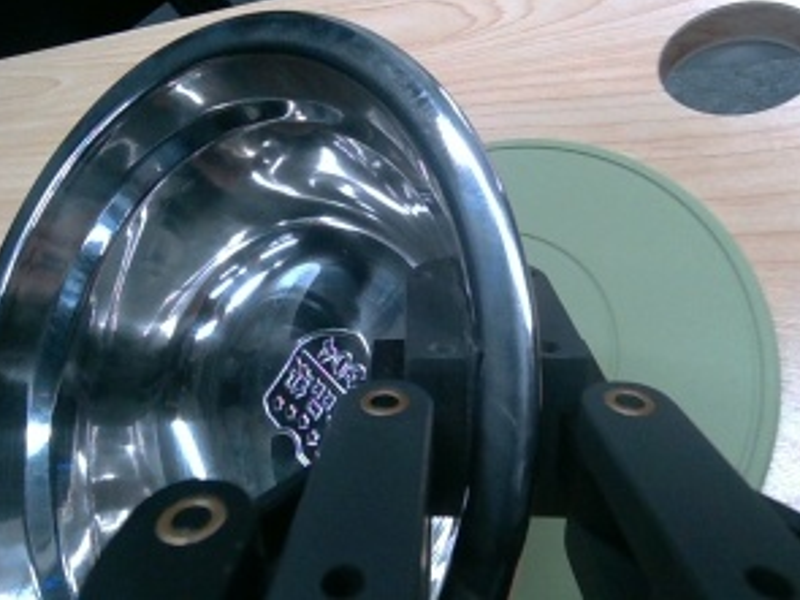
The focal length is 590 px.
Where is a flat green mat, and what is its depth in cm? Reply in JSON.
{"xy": [646, 316], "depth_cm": 16.4}
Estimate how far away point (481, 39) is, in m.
0.248
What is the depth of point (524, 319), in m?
0.079
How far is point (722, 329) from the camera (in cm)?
15.5
